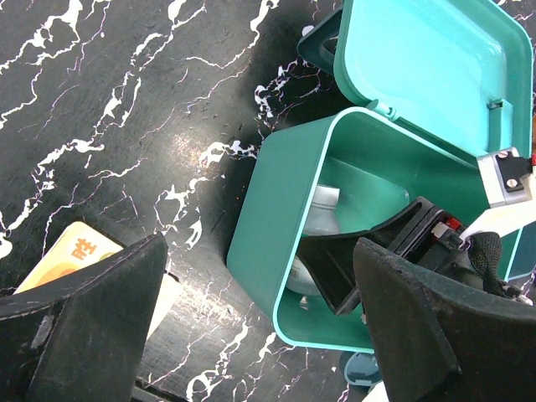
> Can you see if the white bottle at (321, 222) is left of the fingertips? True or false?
False.
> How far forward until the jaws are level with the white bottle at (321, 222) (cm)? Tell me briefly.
About 9.7 centimeters along the axis.
